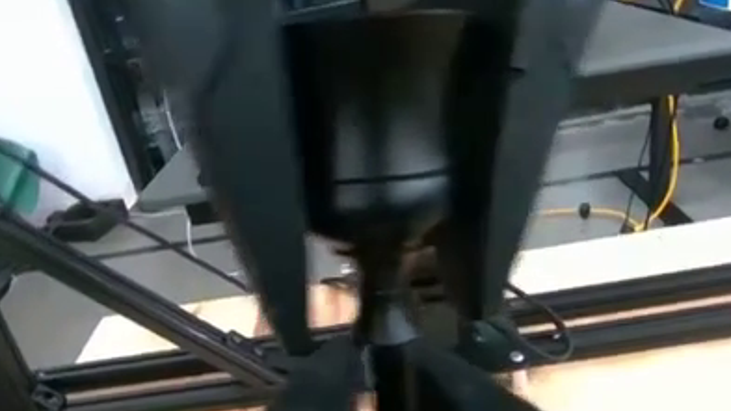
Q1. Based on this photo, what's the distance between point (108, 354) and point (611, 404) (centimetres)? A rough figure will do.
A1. 45 centimetres.

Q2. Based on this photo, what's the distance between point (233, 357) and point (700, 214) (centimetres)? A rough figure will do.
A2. 230 centimetres.

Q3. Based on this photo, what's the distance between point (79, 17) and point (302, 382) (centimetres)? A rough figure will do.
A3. 370 centimetres.

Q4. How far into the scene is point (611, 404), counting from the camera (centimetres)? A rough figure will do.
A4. 43 centimetres.

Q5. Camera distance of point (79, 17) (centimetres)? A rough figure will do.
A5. 328 centimetres.

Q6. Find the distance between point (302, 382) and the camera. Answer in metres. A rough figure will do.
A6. 0.08 metres.

